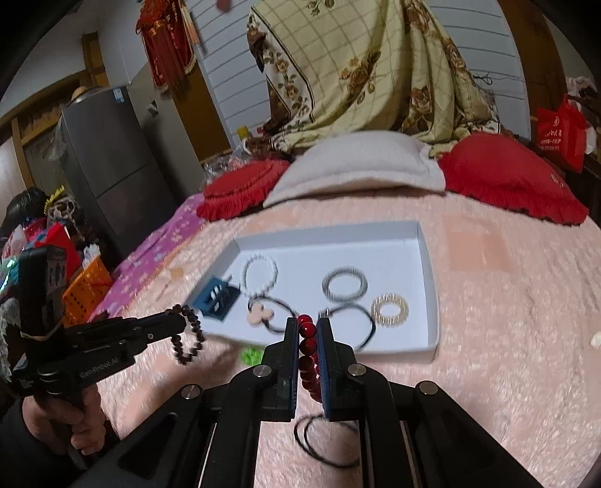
Point to the white tray.
Answer: [428, 285]
Need to know the nearer one: the surface at [251, 227] or the surface at [307, 303]. Reply in plain English.
Answer: Between the surface at [307, 303] and the surface at [251, 227], the nearer to the camera turns out to be the surface at [307, 303].
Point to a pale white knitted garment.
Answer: The camera can't see the pale white knitted garment from here.
distance from camera to the surface at [165, 321]? No need to be exact. Reply in plain English.
Answer: The surface at [165, 321] is at a depth of 168 millimeters.
